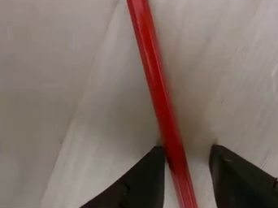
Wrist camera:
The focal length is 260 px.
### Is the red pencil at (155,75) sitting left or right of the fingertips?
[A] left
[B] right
[A] left

